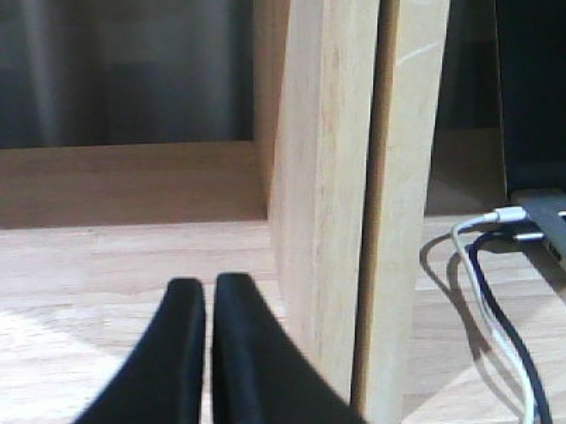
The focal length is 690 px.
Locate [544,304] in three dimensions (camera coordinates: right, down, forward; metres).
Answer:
(0.138, 0.048, 0.397)

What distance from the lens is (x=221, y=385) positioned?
0.322 ft

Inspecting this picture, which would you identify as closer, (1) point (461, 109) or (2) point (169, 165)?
(2) point (169, 165)

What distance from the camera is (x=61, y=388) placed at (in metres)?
0.329

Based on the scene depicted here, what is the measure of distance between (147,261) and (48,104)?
0.850 feet

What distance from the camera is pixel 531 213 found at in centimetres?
45.0

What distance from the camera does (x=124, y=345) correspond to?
35.4cm

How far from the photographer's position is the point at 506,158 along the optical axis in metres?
0.474

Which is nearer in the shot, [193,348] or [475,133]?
[193,348]

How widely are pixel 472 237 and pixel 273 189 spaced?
128 millimetres

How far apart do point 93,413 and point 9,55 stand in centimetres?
57.0

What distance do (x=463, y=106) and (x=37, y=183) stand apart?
353 millimetres

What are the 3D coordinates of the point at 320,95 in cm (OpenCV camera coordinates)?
(1.3, -4.0, 23.8)

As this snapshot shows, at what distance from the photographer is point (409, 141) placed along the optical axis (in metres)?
0.251

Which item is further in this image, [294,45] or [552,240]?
[552,240]

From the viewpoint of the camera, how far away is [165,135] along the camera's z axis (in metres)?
0.628

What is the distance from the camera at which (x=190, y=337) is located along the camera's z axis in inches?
3.72

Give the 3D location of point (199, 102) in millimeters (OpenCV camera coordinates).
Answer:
(-76, -100, 625)

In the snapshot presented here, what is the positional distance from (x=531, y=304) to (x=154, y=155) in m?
0.291

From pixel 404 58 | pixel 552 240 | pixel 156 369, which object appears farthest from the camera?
pixel 552 240

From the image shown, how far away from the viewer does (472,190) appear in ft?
1.652

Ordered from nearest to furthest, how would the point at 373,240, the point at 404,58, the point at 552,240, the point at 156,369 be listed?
the point at 156,369 → the point at 404,58 → the point at 373,240 → the point at 552,240

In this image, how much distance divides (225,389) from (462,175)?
454 mm
